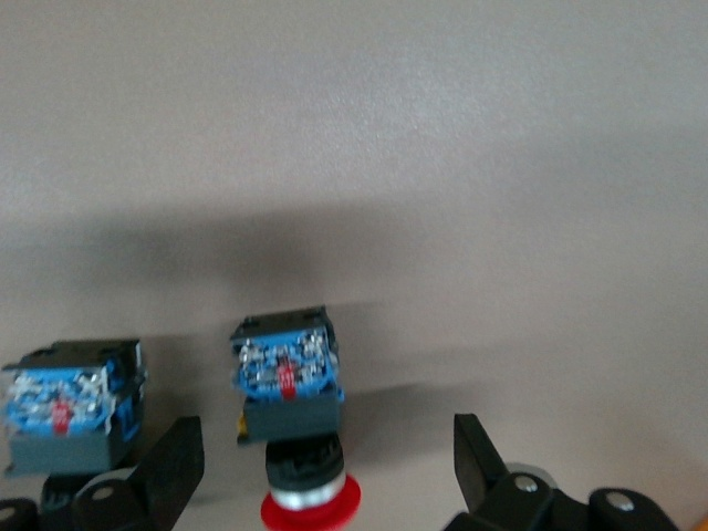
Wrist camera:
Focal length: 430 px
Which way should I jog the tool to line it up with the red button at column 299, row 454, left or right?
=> Left.
